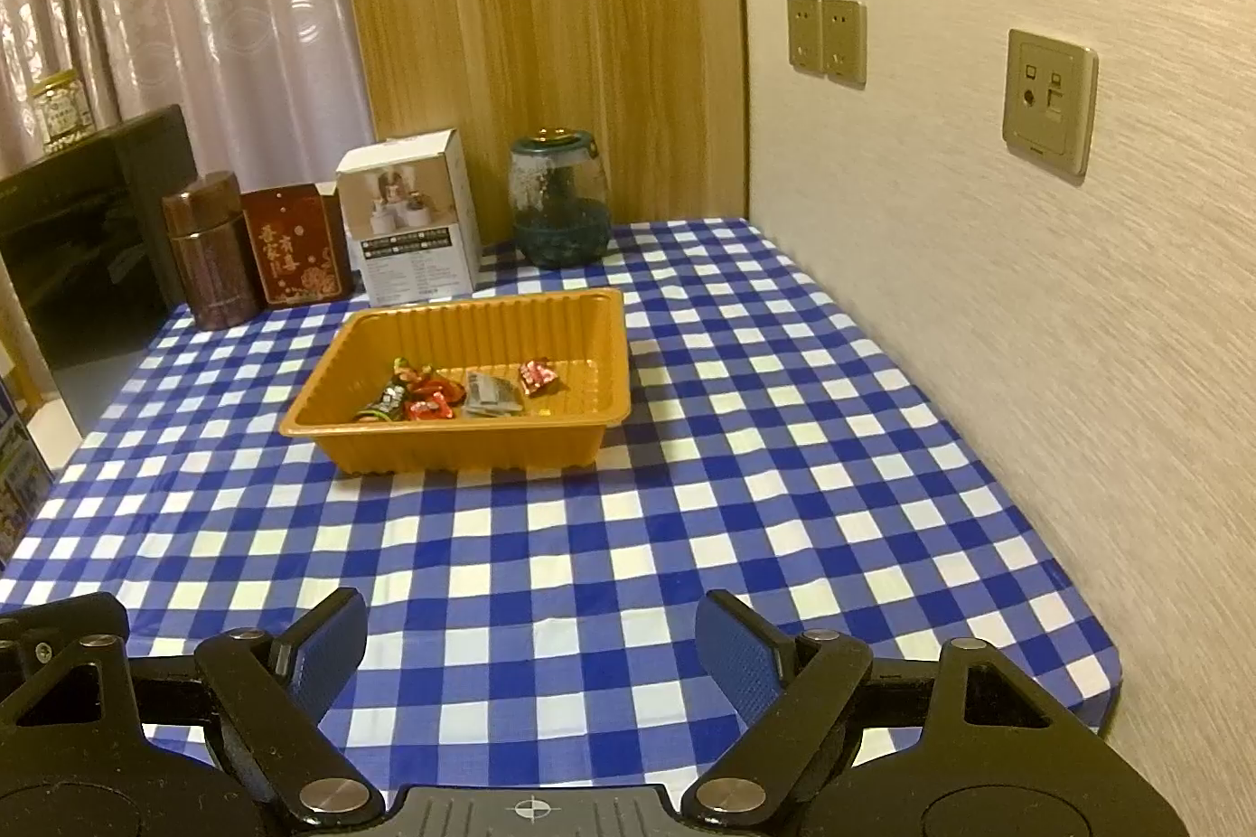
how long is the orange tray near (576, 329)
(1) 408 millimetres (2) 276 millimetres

(2)

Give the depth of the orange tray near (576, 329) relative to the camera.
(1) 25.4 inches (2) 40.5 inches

(1)

